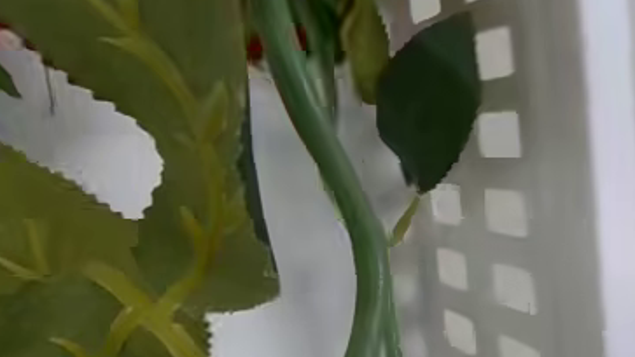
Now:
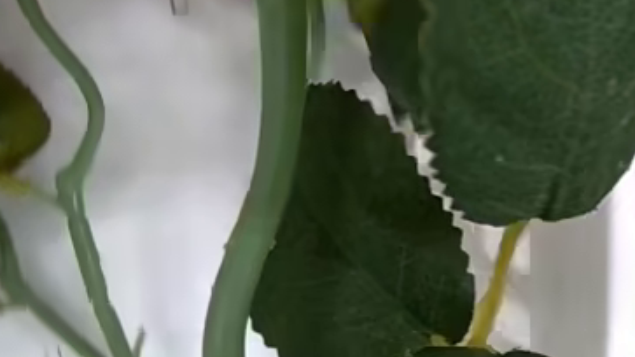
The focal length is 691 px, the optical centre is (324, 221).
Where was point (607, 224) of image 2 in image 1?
[604, 261]
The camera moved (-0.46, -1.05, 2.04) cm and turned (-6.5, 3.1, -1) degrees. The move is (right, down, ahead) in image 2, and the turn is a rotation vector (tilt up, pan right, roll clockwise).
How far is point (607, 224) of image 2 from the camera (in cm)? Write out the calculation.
Match in image 1: (604, 261)
Lens distortion: small
With the camera's turn undone = (604, 261) rotated by (6.5, -3.1, 1) degrees = (561, 187)
Parallax in x = 561 - 607 = -46 px
Pixels from centre = 561 - 324 = 237 px
Depth = (focal length · move right - pixels from centre · move ahead) / parallax = (691 · (-0.46) - 237 · 2.04) / (-46) = (-317.86 - 483.48) / (-46) = -801.34 / (-46) = 17.4 cm
